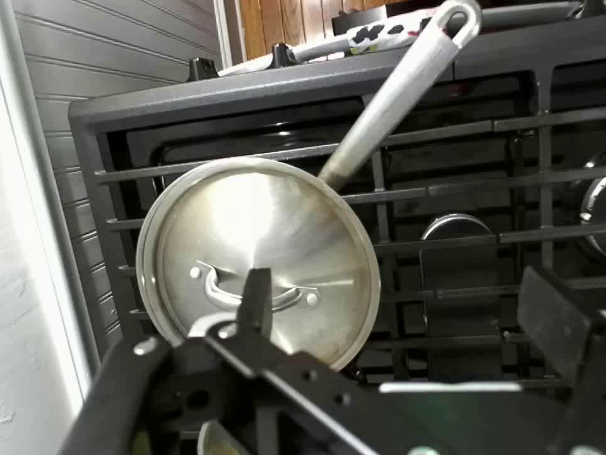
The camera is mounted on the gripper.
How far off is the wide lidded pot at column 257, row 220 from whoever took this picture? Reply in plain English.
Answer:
It's roughly 35.6 centimetres from the lens.
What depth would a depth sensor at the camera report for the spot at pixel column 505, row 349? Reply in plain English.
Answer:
Roughly 47.0 centimetres.
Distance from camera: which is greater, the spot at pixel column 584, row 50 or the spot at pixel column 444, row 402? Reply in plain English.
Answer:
The spot at pixel column 584, row 50.
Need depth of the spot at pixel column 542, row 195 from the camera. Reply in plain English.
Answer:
Somewhere near 41.3 centimetres.
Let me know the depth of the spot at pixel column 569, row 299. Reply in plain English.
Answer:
Looks like 13.0 centimetres.
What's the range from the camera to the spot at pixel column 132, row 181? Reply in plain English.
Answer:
Its depth is about 49.0 centimetres.
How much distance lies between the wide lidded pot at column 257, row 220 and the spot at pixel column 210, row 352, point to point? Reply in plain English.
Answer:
Looks like 24.9 centimetres.
